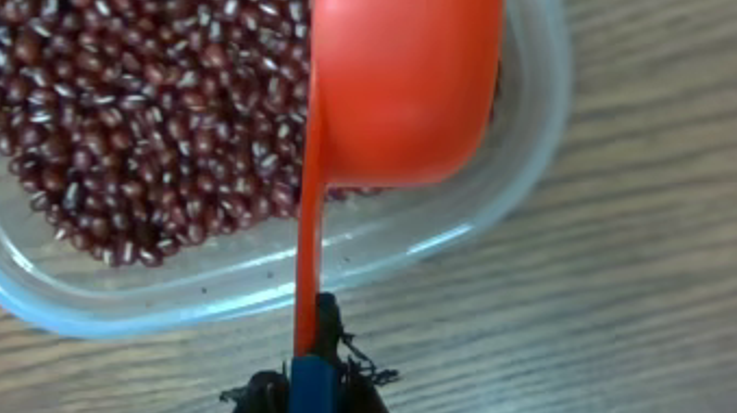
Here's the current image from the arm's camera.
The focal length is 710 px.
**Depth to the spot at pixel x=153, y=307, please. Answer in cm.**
17.5 centimetres.

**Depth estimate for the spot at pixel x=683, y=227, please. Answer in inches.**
9.3 inches.

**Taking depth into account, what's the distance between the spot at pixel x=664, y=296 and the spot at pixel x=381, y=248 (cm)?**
12.2 centimetres.

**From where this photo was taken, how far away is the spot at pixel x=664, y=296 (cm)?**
24.3 centimetres.

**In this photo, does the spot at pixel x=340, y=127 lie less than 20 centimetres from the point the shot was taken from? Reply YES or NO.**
YES.

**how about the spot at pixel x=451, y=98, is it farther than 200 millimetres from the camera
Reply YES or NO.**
NO.

